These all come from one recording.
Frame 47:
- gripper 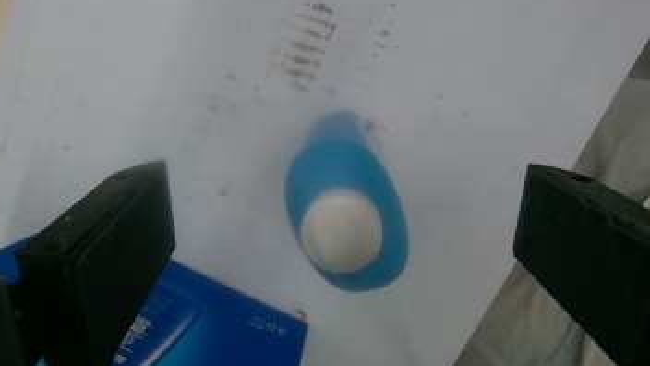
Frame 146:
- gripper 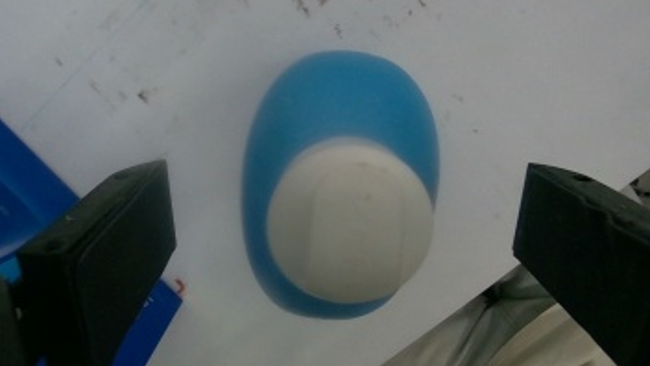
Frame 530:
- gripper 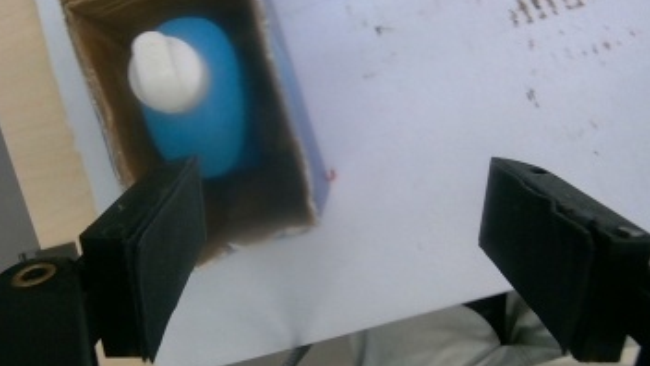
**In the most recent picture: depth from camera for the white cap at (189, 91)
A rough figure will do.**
About 17 centimetres.

